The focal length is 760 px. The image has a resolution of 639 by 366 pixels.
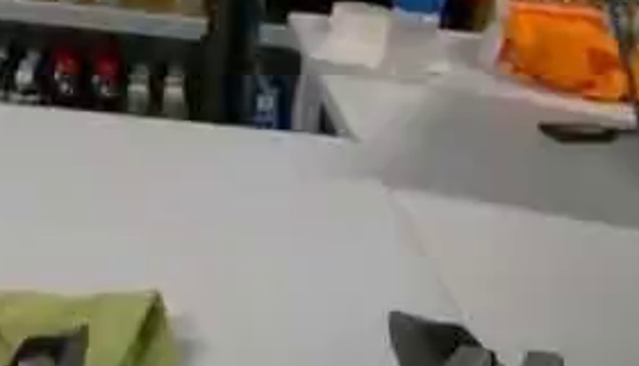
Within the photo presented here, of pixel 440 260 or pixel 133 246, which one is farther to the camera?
pixel 440 260

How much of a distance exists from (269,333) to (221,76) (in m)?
0.961

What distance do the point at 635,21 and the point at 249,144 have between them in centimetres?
115.9

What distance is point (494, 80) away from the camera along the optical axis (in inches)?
42.28

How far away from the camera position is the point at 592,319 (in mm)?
518

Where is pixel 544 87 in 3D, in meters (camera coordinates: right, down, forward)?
(0.308, -0.133, 1.090)

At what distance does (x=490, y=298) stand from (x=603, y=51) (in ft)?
2.168

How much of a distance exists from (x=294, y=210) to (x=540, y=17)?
66.3 centimetres

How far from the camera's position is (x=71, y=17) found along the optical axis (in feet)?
4.347

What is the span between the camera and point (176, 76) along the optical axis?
1523 mm

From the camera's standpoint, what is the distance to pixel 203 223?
0.539m

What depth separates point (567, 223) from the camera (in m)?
0.657

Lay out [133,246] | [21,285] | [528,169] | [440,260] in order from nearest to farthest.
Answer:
1. [21,285]
2. [133,246]
3. [440,260]
4. [528,169]

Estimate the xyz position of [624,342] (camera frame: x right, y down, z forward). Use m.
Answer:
(0.189, 0.100, 0.498)

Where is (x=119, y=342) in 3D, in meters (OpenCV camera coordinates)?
(-0.102, 0.081, 0.374)

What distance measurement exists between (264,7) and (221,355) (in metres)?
1.095

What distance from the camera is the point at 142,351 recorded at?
0.385m

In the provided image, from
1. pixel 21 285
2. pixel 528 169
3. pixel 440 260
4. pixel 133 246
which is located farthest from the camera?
pixel 528 169

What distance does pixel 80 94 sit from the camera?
4.596ft

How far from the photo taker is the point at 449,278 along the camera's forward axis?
0.534 meters

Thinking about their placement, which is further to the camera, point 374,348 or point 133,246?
point 133,246

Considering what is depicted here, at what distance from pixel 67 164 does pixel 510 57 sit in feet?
2.496

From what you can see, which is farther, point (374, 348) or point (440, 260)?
point (440, 260)
